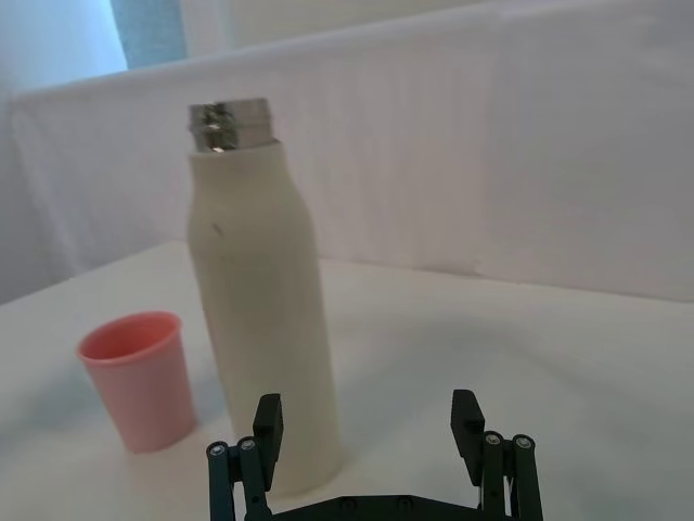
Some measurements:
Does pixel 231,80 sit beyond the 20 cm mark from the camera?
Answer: Yep
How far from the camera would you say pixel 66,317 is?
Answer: 54.3 cm
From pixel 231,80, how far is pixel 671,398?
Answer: 60.3 cm
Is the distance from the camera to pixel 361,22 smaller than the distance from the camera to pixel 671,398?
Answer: Nope
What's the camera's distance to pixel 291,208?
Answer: 19.8 cm
